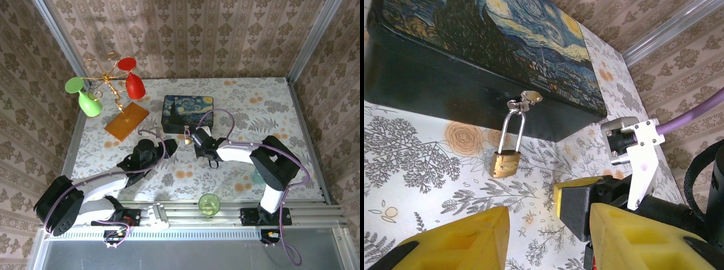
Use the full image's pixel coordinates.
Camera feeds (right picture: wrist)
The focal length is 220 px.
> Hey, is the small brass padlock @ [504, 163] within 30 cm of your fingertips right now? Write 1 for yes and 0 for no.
1
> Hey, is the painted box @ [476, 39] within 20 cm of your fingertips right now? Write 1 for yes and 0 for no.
1
